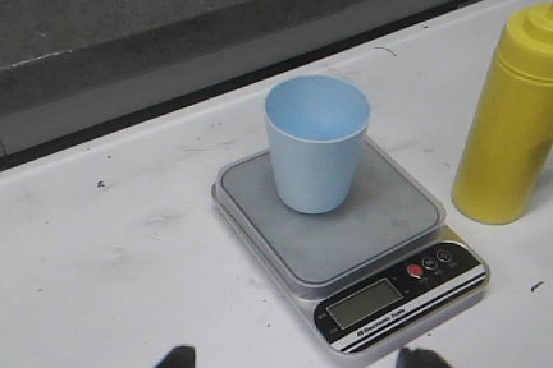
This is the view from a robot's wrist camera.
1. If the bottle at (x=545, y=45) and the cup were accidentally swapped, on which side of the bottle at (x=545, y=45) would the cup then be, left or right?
right
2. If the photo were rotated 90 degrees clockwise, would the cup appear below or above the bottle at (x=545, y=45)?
above
